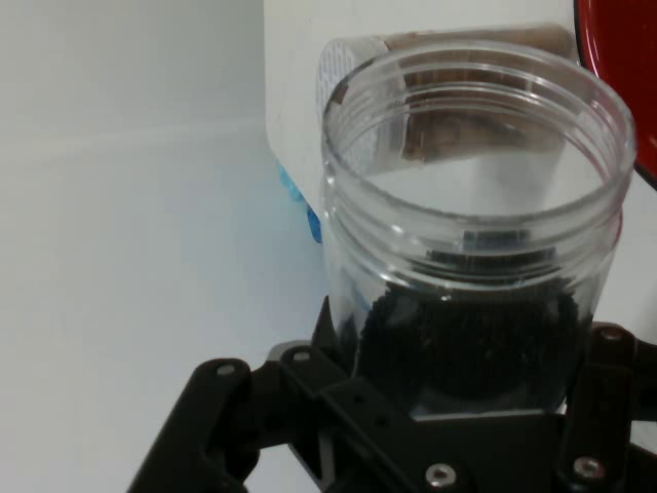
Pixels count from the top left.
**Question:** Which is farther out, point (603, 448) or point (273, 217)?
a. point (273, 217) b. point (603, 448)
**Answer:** a

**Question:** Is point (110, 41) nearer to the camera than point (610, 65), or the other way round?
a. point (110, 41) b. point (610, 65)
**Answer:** b

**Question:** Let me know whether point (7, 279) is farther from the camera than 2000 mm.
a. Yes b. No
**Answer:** b

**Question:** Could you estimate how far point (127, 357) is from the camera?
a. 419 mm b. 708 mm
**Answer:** b

